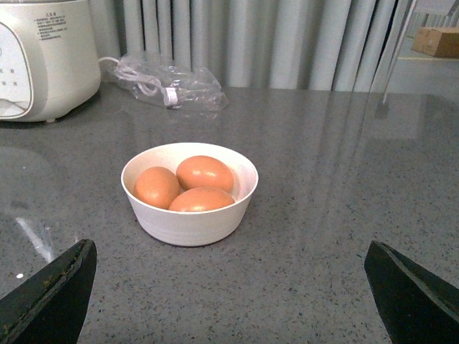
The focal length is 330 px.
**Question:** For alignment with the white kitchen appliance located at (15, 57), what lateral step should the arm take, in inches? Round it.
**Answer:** 10 left

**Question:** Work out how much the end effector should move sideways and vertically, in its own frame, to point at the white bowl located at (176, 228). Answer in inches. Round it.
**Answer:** 1 left / 4 down

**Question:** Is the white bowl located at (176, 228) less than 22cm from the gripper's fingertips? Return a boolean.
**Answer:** True

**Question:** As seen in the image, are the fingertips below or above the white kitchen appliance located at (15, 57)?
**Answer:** Below

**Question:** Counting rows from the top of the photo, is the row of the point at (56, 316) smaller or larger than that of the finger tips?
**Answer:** Larger

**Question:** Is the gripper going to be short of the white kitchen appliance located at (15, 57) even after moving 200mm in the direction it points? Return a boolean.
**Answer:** True

